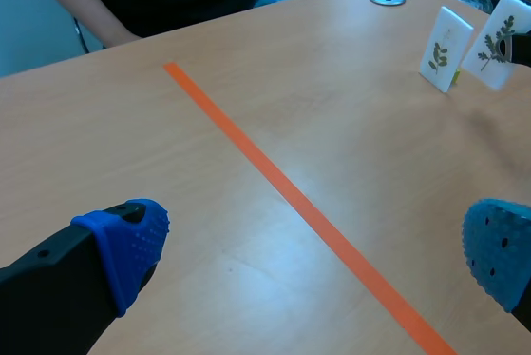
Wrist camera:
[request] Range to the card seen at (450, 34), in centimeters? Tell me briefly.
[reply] From the lens, the card seen at (450, 34) is about 49.9cm away.
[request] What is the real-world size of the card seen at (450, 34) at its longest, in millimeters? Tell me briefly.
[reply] Measured along its longest side, the card seen at (450, 34) is about 92mm.
